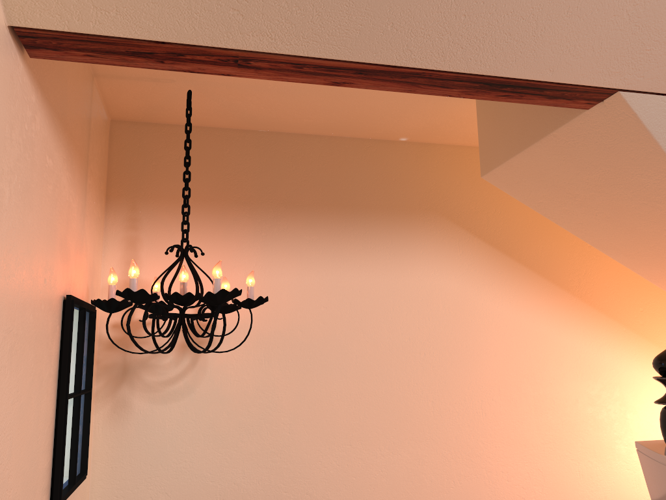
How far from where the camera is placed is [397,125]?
107 inches

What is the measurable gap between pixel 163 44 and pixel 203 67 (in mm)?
125

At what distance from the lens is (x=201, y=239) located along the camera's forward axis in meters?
2.58

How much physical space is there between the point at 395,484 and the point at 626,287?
1594mm

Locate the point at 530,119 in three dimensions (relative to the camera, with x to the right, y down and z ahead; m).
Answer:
(0.68, -0.53, 1.99)

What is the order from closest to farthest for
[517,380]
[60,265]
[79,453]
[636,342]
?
1. [60,265]
2. [79,453]
3. [517,380]
4. [636,342]

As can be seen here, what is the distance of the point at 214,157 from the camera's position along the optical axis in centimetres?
267

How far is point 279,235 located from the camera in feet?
8.74

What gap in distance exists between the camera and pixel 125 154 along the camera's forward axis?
2580mm

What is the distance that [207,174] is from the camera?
2.64 meters

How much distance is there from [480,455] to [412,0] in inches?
83.0

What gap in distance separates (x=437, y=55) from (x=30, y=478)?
1.51 meters

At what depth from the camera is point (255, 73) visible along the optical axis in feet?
4.79

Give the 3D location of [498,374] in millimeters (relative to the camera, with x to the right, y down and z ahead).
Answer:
(803, 489, 2797)

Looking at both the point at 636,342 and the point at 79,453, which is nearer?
the point at 79,453

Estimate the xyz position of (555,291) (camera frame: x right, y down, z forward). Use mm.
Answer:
(1132, 93, 2936)

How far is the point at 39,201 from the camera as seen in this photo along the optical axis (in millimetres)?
1506

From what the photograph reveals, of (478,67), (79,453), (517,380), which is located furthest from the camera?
(517,380)

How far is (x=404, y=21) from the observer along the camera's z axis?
1.35m

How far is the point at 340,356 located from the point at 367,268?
433mm

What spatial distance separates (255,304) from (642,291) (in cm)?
214

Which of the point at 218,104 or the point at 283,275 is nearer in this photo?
the point at 218,104
